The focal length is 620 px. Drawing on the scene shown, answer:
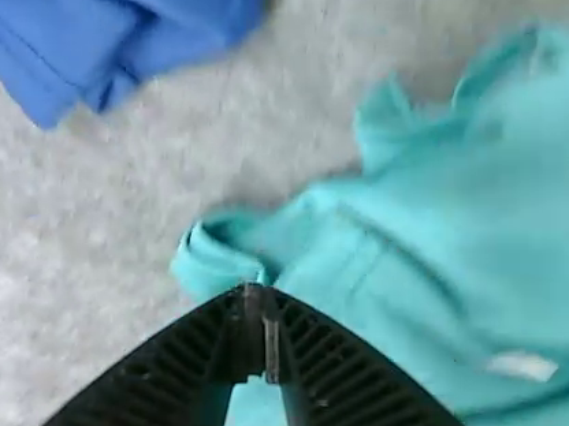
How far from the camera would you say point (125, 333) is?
231 mm

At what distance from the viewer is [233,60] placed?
0.569 feet

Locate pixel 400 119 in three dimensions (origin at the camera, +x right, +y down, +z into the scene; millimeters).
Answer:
(33, -27, 177)

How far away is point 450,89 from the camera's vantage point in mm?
176

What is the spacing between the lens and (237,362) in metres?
0.116

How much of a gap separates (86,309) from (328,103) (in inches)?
4.53

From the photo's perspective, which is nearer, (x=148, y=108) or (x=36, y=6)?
(x=36, y=6)

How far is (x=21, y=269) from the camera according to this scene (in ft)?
0.705

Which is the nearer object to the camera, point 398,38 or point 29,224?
point 398,38

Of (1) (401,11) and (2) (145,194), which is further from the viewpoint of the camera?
(2) (145,194)

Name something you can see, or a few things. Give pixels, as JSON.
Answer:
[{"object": "teal shirt", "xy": [547, 243]}]

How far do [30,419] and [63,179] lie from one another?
0.117 m

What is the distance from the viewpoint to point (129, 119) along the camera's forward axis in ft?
0.603

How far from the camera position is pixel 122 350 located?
0.771 feet

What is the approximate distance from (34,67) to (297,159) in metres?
0.078

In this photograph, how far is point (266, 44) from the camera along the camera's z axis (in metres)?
0.171

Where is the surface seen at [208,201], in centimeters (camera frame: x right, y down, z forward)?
(-2.4, -0.4, 19.9)

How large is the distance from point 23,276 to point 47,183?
4.0 cm
